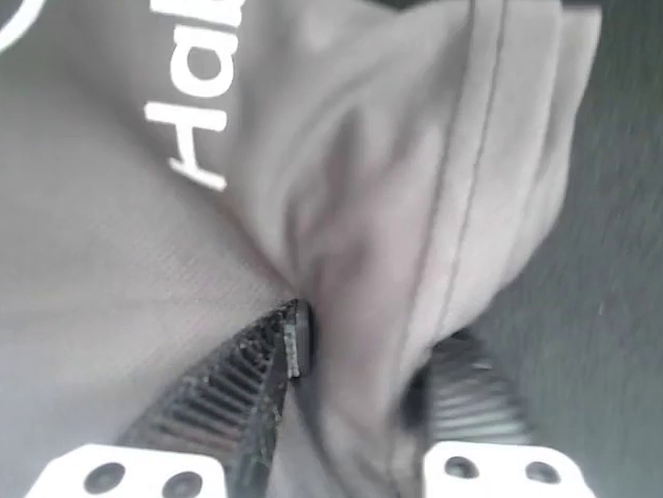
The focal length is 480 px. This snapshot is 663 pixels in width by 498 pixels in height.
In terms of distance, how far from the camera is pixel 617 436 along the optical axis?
0.149 meters

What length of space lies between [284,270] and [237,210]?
0.80 inches

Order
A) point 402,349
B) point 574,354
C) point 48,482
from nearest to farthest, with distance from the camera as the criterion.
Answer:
point 48,482, point 402,349, point 574,354

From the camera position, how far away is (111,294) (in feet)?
0.423

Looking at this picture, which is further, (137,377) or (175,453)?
(137,377)

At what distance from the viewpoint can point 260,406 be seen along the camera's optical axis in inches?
3.72

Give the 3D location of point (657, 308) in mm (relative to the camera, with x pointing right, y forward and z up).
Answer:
(103, 152, -19)

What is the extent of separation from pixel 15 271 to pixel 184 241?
0.146 ft

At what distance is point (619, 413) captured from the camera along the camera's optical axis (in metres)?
0.150

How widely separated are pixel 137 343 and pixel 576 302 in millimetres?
129

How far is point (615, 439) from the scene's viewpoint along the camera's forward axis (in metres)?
0.149

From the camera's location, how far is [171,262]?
0.130 metres

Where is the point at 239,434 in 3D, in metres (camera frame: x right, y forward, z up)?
(-0.017, 0.087, -0.034)

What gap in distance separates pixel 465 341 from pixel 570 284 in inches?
2.32

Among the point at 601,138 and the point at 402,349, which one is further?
the point at 601,138

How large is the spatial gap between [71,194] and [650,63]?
0.181 m

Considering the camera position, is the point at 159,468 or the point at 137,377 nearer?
the point at 159,468

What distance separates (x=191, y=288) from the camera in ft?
0.428

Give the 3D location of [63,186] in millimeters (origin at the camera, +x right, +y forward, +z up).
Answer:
(-72, 129, 17)

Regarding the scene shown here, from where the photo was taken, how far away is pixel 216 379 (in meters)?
0.098

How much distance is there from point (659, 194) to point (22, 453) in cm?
20.1

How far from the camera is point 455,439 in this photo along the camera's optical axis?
8.4cm

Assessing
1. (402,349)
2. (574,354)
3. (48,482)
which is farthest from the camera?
(574,354)
